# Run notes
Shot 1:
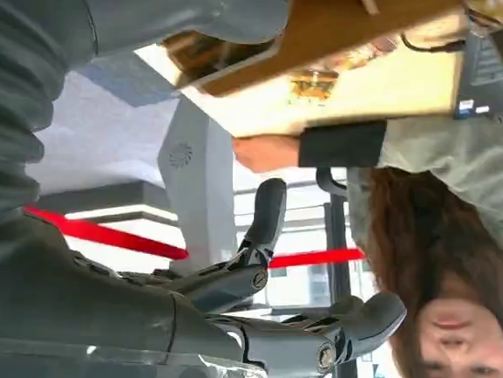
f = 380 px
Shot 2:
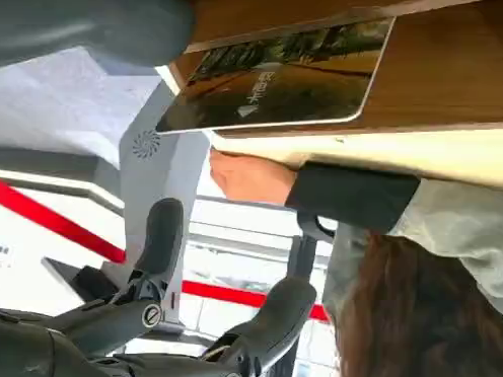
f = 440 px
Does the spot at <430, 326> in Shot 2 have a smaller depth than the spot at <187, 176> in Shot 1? Yes
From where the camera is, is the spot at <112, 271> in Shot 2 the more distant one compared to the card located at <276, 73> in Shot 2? Yes
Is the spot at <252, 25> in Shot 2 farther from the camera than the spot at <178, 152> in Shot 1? No
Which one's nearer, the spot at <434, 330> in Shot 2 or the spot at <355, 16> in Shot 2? The spot at <355, 16> in Shot 2
